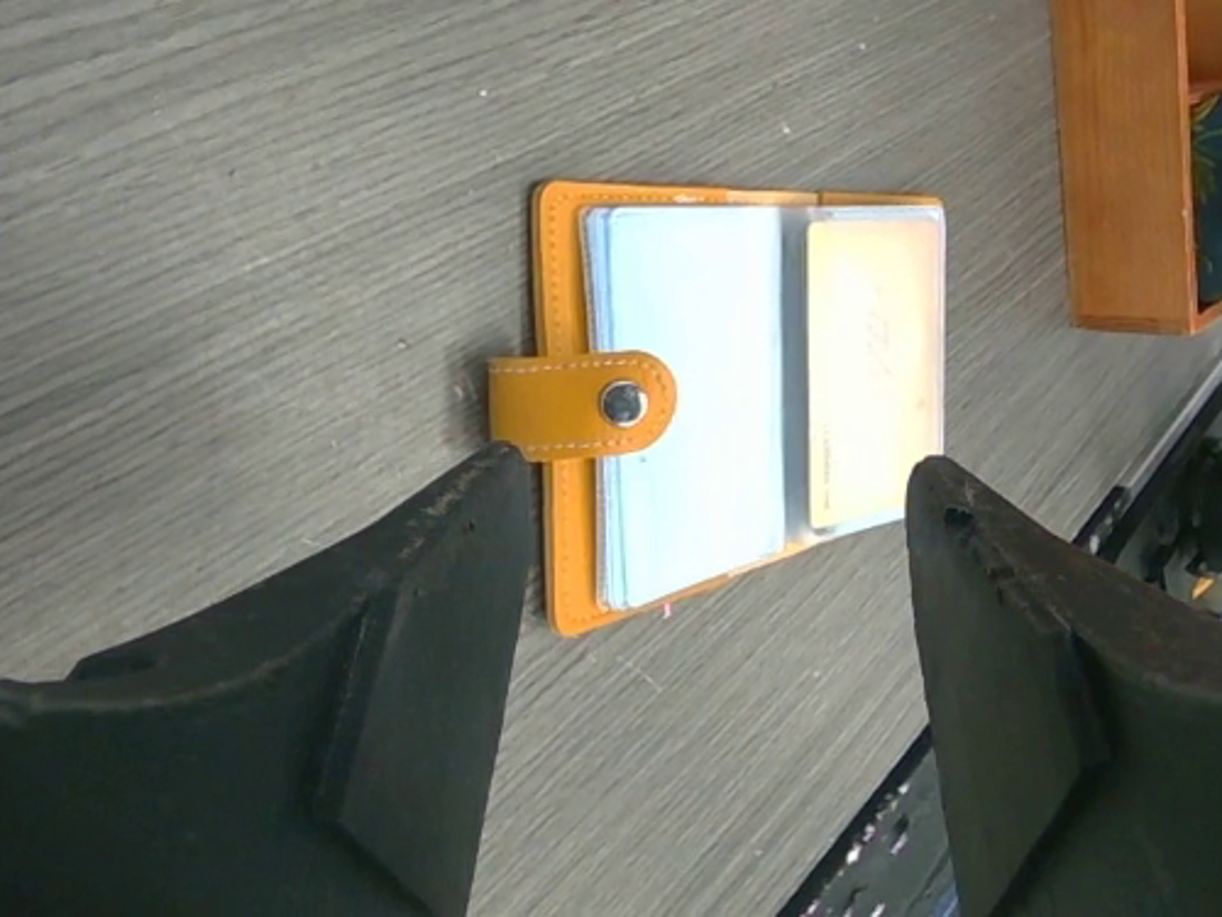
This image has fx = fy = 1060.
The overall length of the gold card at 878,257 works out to 90 millimetres.
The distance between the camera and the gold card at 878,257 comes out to 301 millimetres.
